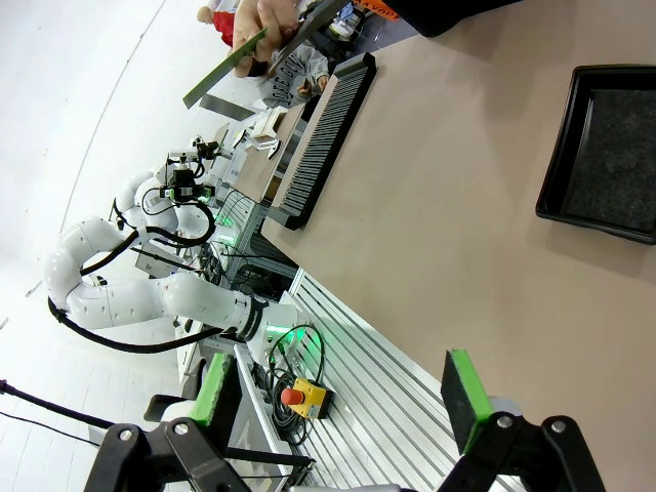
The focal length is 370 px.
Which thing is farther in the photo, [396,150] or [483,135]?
[396,150]

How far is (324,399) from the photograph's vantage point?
2.687 ft

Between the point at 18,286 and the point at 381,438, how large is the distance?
5.19 m

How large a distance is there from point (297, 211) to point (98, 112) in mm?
4711

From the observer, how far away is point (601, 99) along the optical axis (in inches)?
11.67

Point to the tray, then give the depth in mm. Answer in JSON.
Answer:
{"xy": [605, 154], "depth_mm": 284}

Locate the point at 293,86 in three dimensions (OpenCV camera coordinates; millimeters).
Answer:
(-260, -1235, 2522)

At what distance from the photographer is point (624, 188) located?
25.7 cm

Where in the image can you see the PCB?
[223,67]

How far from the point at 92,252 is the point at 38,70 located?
4874 millimetres

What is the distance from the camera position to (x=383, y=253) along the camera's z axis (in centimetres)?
57.6

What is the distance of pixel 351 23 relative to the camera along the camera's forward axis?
336.6 cm

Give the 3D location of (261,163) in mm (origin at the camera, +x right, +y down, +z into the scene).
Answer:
(-416, -563, 2220)

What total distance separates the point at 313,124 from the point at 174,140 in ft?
13.71

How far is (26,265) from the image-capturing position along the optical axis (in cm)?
418.5

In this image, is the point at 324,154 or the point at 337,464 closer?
the point at 337,464

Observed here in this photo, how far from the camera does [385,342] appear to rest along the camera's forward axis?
2.396 feet

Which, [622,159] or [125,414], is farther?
[125,414]

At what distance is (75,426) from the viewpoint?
237.7 cm
